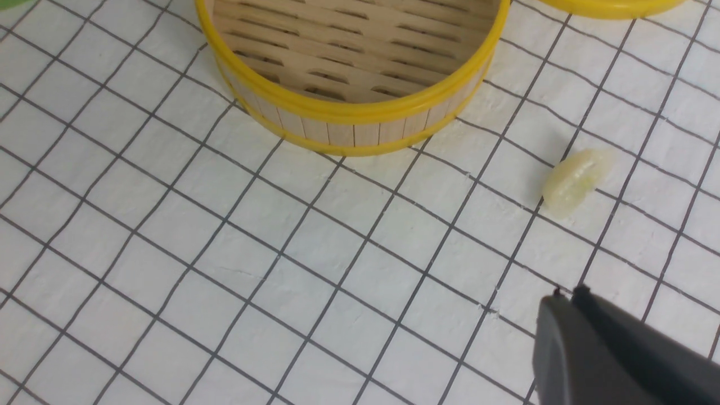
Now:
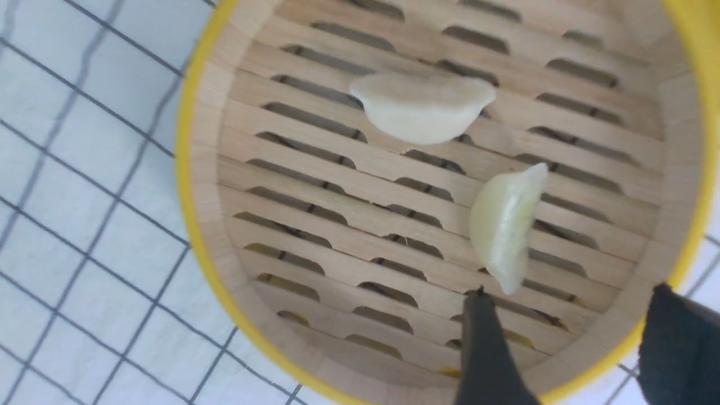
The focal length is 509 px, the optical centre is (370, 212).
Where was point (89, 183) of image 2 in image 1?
[115, 39]
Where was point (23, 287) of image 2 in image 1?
[46, 110]
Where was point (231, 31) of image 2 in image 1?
out of view
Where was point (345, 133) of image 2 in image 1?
out of view
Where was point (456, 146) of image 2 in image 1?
out of view
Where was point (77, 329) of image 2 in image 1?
[85, 139]
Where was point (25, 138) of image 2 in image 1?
[72, 12]
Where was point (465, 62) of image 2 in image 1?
out of view
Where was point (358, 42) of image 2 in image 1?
out of view
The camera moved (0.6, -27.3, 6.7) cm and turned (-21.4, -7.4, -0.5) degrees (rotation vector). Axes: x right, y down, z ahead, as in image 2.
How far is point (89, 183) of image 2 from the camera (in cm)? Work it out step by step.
Same point in image 1: (115, 39)
Lens distortion: small
With the camera's turn undone = (115, 39) rotated by (21.4, 7.4, 0.5) degrees = (149, -199)
Parallax in y = -199 − 183 = -382 px
Pixels from centre = -199 − 212 = -411 px
Depth = (focal length × move down − pixels from centre × move ahead) / parallax = (509 × (-27.3) − (-411) × 6.7) / (-382) = (-13895.7 − (-2753.7)) / (-382) = -11142 / (-382) = 29.2 cm
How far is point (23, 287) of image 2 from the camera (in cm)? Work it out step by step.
Same point in image 1: (46, 110)
Lens distortion: small
With the camera's turn undone = (46, 110) rotated by (21.4, 7.4, 0.5) degrees = (92, -101)
Parallax in y = -101 − 287 = -388 px
Pixels from centre = -101 − 212 = -313 px
Depth = (focal length × move down − pixels from centre × move ahead) / parallax = (509 × (-27.3) − (-313) × 6.7) / (-388) = (-13895.7 − (-2097.1)) / (-388) = -11798.6 / (-388) = 30.4 cm
